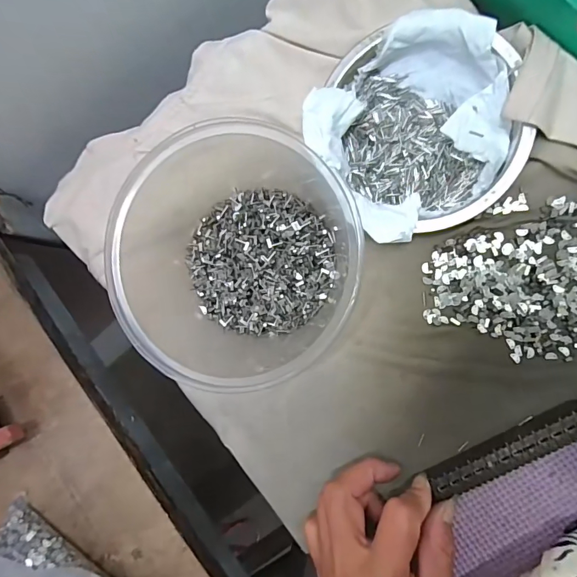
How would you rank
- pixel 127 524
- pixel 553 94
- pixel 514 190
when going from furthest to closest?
pixel 127 524 > pixel 514 190 > pixel 553 94

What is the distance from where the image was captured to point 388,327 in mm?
265

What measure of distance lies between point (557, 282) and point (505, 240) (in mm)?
38

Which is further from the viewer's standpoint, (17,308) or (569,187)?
(17,308)

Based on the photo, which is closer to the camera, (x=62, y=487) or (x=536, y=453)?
(x=536, y=453)

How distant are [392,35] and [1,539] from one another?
0.41 meters

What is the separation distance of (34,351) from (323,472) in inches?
8.60

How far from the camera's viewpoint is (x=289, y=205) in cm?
27.4

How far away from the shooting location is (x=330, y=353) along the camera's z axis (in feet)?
0.89

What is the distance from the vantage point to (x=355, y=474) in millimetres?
243

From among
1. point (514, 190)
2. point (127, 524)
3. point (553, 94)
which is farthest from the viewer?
point (127, 524)

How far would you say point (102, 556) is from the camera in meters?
0.28

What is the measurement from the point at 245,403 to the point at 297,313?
0.07 m

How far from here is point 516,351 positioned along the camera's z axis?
0.25 metres

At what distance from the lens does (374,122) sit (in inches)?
10.55

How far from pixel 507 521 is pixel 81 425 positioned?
281 mm

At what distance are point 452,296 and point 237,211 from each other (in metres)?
0.15

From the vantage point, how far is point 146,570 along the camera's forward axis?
27.4 centimetres

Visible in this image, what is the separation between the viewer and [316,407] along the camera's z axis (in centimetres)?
27.7

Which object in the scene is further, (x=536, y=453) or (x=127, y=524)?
(x=127, y=524)

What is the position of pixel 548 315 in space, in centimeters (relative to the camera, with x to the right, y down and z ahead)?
(15.2, 1.6, 24.1)

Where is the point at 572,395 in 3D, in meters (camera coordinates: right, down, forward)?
(0.165, 0.062, 0.239)

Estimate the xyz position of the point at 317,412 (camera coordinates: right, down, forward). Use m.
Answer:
(0.019, 0.084, 0.278)
